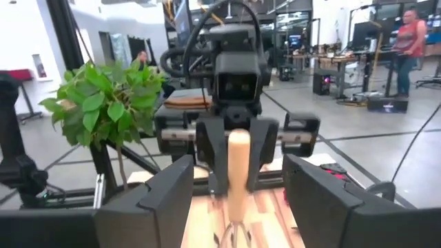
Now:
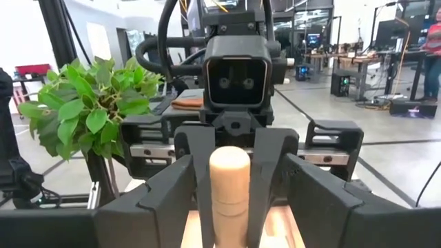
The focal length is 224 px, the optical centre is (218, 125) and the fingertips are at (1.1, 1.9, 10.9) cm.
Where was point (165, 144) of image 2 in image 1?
[185, 129]
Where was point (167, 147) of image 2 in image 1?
[187, 131]
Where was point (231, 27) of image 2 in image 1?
[231, 42]
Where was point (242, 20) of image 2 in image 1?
[239, 37]
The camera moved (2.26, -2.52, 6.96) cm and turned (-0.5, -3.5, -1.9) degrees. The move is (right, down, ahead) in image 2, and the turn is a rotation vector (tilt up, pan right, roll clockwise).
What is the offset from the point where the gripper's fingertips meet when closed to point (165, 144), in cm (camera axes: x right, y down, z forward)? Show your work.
In image 1: (185, 129)
Lens distortion: small
With the camera's turn undone = (185, 129) rotated by (0.5, 3.5, 1.9) degrees = (199, 126)
Parallax in x = 199 - 165 = 34 px
Pixels from centre = 199 - 218 = -19 px
Depth = (focal length * move right - pixels from centre * move ahead) / parallax = (224 * 2.26 - (-19) * 6.96) / 34 = (506.24 - (-132.24)) / 34 = 638.48 / 34 = 18.8 cm
Right of the camera = (x - centre x) * depth / focal length = (165 - 218) * 18.8 / 224 = -4.4 cm
Down from the camera = (y - centre y) * depth / focal length = (144 - 125) * 18.8 / 224 = 1.6 cm
Offset = (right, down, depth) - fingertips = (-4.4, 1.6, 18.8) - (1.1, 1.9, 10.9) = (-5.5, -0.3, 7.9) cm
Between the fingers? no
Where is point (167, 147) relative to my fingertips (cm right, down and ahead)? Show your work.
In image 1: (187, 131)
Lens distortion: small
With the camera's turn undone = (187, 131) rotated by (0.5, 3.5, 1.9) degrees = (201, 128)
Parallax in x = 201 - 167 = 34 px
Pixels from centre = 201 - 218 = -17 px
Depth = (focal length * move right - pixels from centre * move ahead) / parallax = (224 * 2.26 - (-17) * 6.96) / 34 = (506.24 - (-118.32)) / 34 = 624.56 / 34 = 18.4 cm
Right of the camera = (x - centre x) * depth / focal length = (167 - 218) * 18.4 / 224 = -4.2 cm
Down from the camera = (y - centre y) * depth / focal length = (147 - 125) * 18.4 / 224 = 1.8 cm
Offset = (right, down, depth) - fingertips = (-4.2, 1.8, 18.4) - (1.1, 1.9, 10.9) = (-5.3, -0.1, 7.5) cm
Between the fingers? no
